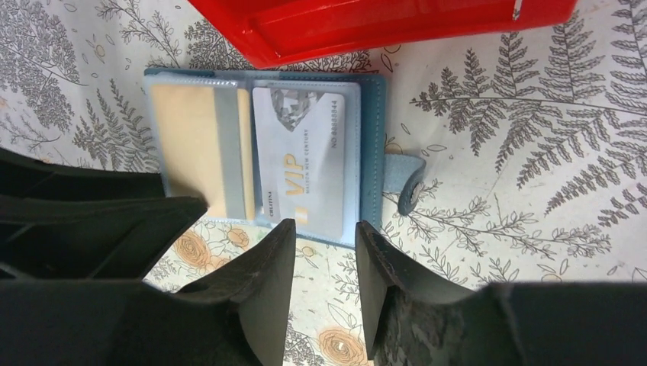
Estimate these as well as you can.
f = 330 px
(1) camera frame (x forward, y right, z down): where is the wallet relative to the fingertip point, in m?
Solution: (0.037, -0.032, -0.046)
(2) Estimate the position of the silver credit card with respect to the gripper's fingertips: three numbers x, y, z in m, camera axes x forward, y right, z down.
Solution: (0.024, -0.014, -0.056)
